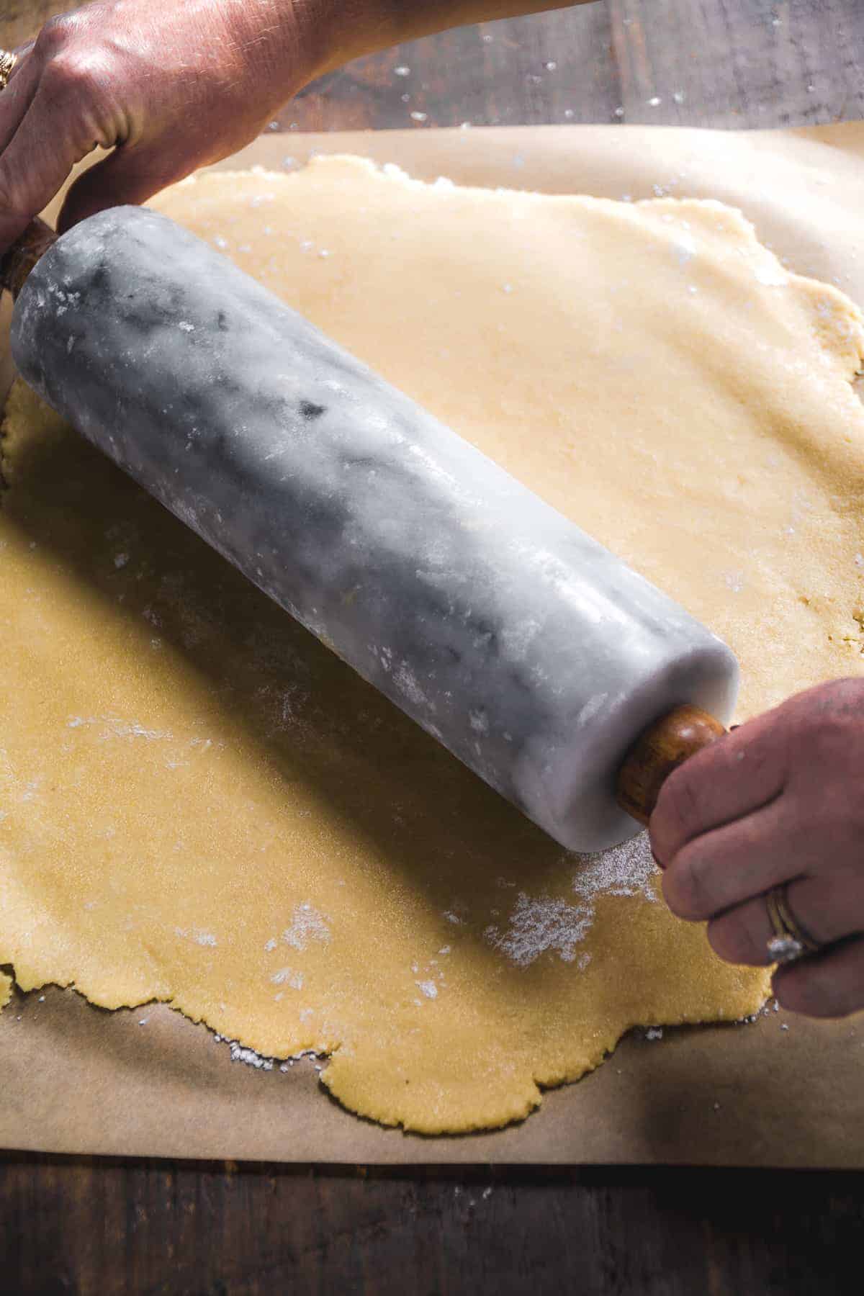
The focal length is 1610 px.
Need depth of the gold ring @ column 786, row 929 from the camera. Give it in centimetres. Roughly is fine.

38 centimetres

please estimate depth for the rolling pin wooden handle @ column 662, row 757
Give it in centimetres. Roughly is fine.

41 centimetres

